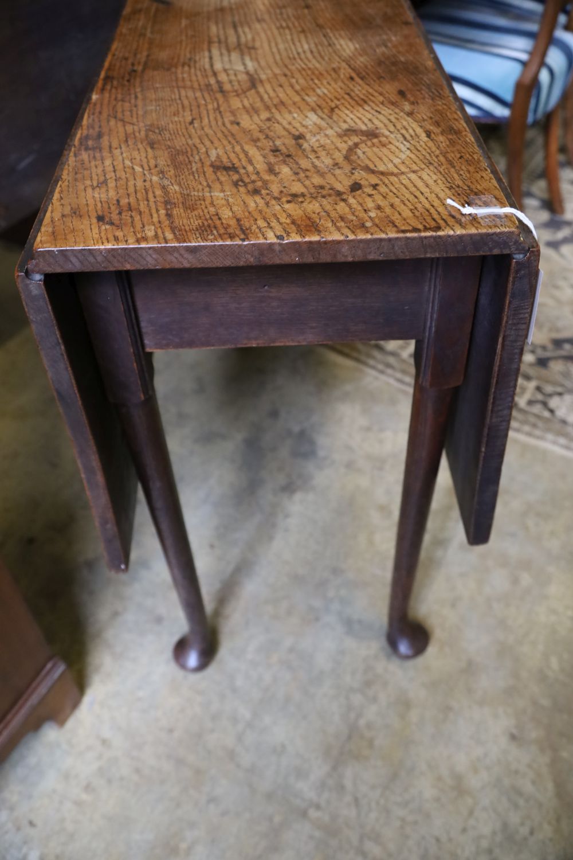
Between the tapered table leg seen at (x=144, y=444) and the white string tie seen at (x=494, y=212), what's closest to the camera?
The white string tie
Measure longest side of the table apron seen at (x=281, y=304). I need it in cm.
26.1 cm
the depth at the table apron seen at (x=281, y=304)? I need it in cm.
94.8 cm
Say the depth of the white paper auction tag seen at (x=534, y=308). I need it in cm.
91.7 cm
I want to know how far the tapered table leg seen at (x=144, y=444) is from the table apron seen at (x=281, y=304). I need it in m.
0.217 m
